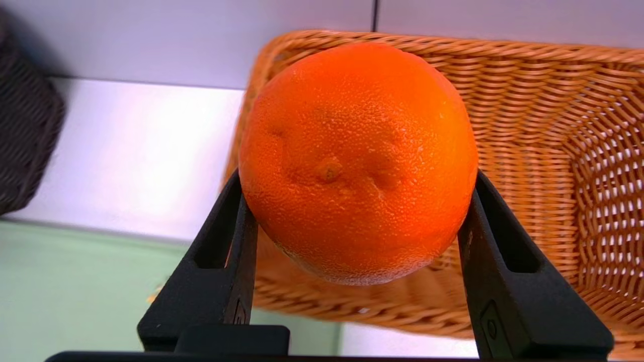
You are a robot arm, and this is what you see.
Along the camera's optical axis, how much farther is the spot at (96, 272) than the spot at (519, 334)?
21.6 centimetres
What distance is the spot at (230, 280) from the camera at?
7.9 centimetres
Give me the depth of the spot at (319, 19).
23.1 centimetres
